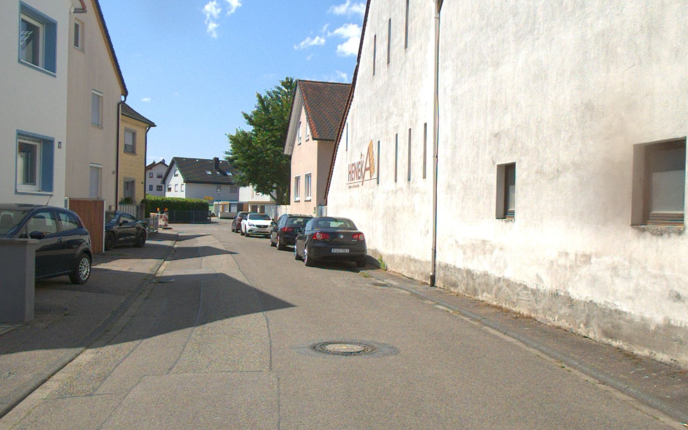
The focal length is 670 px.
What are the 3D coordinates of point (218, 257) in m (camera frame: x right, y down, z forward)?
(-4.14, 1.32, 21.95)

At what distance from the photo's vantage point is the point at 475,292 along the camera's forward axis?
12.5 meters

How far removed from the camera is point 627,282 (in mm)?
8006

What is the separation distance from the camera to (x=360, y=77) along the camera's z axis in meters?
22.8

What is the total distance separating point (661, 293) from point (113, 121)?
26.5 meters

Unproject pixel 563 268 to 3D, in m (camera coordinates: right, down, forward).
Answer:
(3.07, 0.71, 9.40)

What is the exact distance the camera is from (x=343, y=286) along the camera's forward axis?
14276 millimetres

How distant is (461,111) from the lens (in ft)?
43.7

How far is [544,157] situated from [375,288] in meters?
5.17

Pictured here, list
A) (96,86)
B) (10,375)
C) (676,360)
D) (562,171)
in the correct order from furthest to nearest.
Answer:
(96,86) > (562,171) > (676,360) > (10,375)

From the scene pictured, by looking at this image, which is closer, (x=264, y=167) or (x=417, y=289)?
(x=417, y=289)

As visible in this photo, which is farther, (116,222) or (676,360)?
(116,222)

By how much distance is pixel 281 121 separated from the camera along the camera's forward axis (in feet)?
163

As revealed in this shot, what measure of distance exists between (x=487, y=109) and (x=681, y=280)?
18.7 ft

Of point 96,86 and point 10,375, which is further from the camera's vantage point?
point 96,86

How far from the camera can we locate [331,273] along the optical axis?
17.0 m

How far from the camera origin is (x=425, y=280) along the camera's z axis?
1542 centimetres

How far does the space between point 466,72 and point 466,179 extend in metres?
1.99

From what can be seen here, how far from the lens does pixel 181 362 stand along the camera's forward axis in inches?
269

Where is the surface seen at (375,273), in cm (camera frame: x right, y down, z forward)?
(83, 147, 1768)

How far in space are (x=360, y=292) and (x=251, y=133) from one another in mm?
39772

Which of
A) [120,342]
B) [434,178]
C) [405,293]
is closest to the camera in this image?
[120,342]

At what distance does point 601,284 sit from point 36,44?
1476 cm
